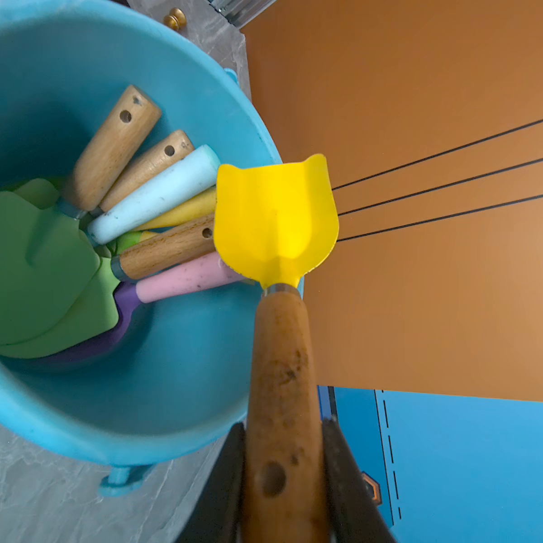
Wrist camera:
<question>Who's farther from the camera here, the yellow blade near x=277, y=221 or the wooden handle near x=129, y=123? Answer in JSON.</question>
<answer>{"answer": "wooden handle"}</answer>
